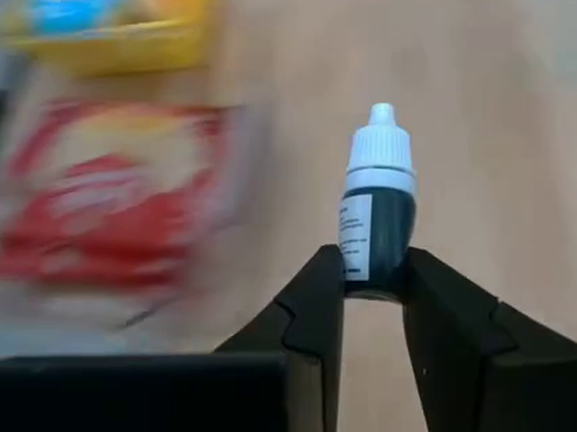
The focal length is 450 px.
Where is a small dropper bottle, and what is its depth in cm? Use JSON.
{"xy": [375, 213], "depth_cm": 9.9}
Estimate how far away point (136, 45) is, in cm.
31.9
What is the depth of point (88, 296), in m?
0.27
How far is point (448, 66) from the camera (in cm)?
31.3
